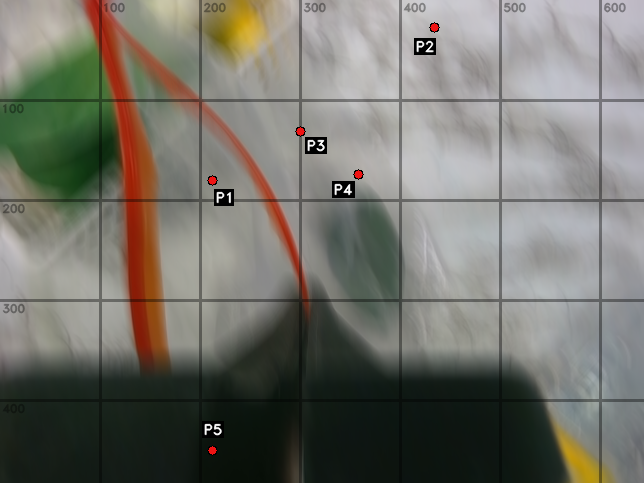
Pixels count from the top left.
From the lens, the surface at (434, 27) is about 375 millimeters away.
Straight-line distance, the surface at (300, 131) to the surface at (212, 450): 357 millimeters.
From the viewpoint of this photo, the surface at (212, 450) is 37 millimeters away.
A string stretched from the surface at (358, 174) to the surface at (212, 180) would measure 136 millimeters.
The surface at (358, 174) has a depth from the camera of 357 millimeters.
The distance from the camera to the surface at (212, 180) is 372 millimeters.
